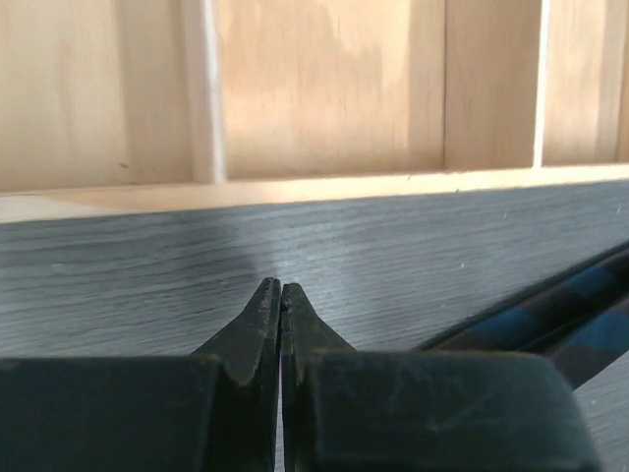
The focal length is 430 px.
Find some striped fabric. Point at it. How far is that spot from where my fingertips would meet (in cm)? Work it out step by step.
Where the fingertips would meet: pixel (278, 289), depth ≈ 14.9 cm
Striped fabric: pixel (582, 317), depth ≈ 22.3 cm
Ahead = object depth − fingertip depth = 22.3 − 14.9 = 7.4 cm
Right of the fingertips ≈ 16.0 cm
Down from the fingertips ≈ 2.4 cm
Straight-line distance = √(ahead² + right² + down²) = √(7.4² + 16.0² + 2.4²) = 17.8 cm
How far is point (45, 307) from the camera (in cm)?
14.4
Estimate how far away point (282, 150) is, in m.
0.161
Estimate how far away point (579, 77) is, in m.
0.202
